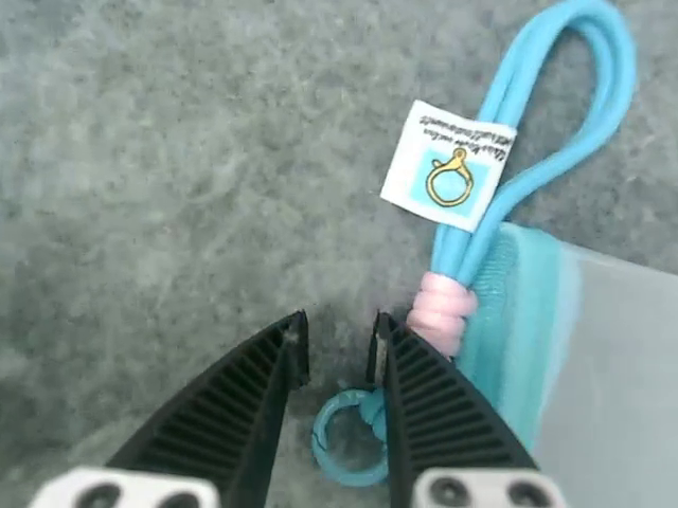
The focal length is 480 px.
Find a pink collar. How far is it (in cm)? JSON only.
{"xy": [440, 311], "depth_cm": 12.4}
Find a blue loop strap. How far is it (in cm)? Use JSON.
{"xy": [551, 127], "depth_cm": 14.1}
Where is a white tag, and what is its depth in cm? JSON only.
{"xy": [447, 163], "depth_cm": 12.8}
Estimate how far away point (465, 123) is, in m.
0.13
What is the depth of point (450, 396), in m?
0.10
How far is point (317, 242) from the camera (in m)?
0.13
